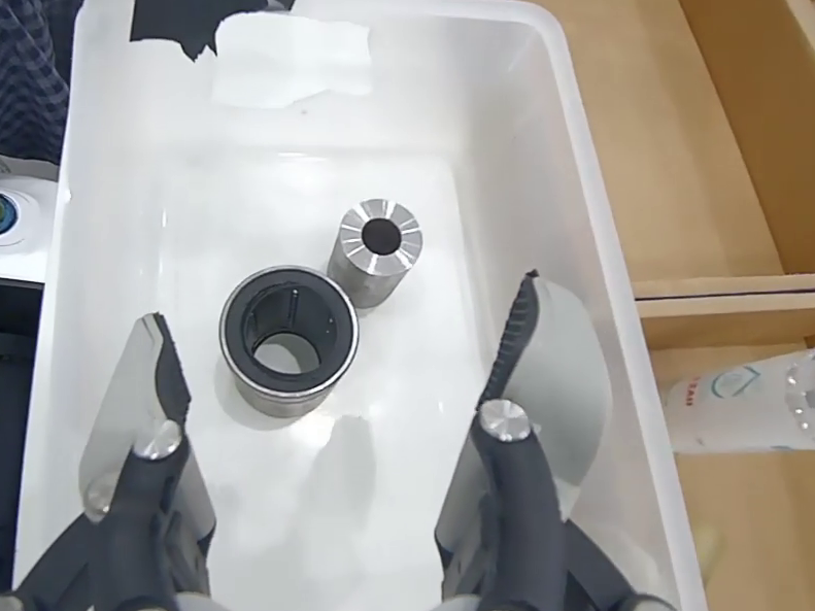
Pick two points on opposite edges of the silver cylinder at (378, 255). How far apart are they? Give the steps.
Physical size ~ 3.6 cm
Edges: (340, 224), (403, 275)
Size in the image = sqrt((403 - 340)**2 + (275 - 224)**2) = 81 px
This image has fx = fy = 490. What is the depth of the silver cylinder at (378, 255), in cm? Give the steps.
Distance = focal length * physical size / size in the image = 490 * 3.6 / 81 = 21.8 cm
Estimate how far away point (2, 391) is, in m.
0.535
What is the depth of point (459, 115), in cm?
26.5
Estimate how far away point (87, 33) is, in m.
0.176
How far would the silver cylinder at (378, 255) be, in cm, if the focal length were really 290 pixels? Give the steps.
Distance = focal length * physical size / size in the image = 290 * 3.6 / 81 = 12.9 cm
